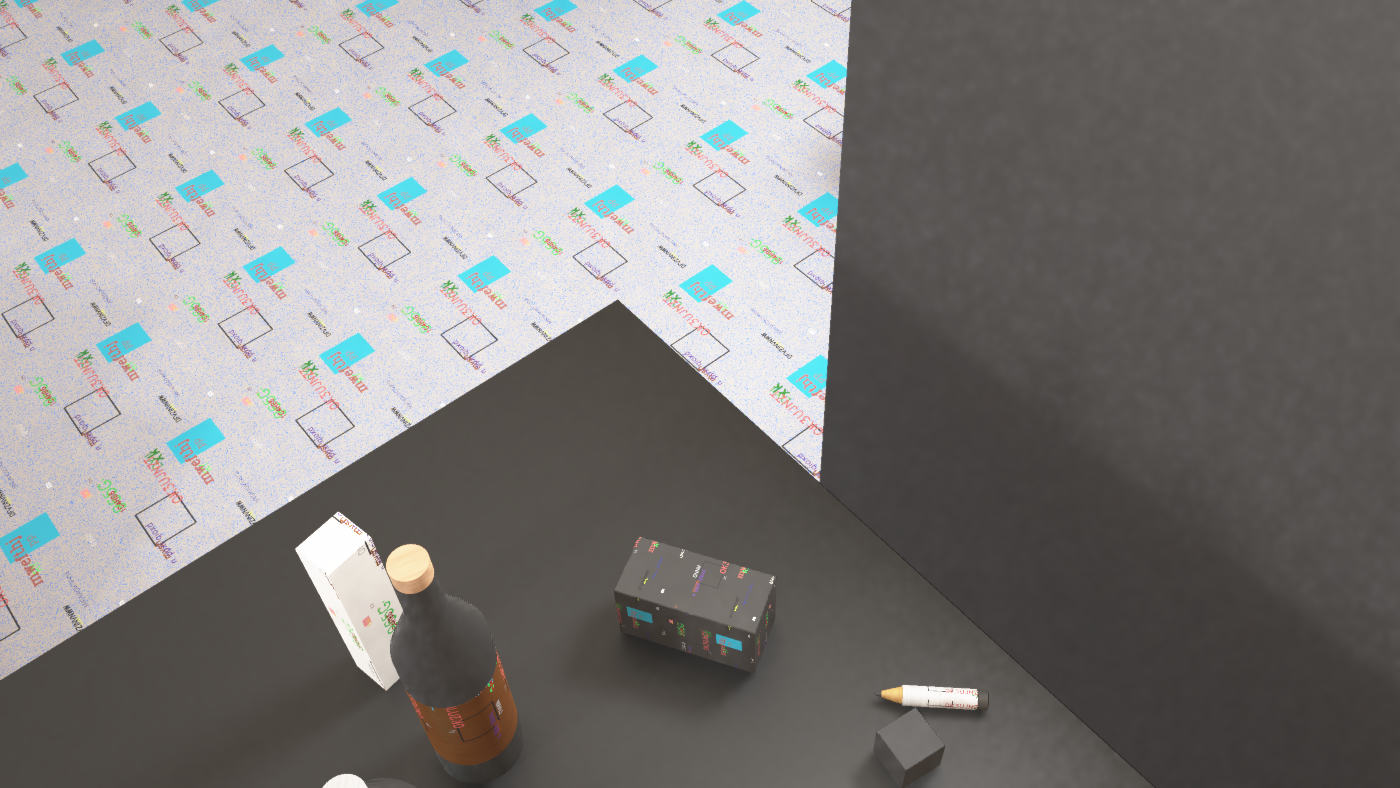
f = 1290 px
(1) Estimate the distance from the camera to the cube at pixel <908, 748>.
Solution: 106.7 cm
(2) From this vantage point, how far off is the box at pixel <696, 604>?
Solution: 111.8 cm
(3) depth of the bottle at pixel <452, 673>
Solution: 95.5 cm
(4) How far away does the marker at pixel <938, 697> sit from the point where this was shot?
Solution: 111.9 cm
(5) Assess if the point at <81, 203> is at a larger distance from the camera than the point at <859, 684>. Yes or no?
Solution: yes
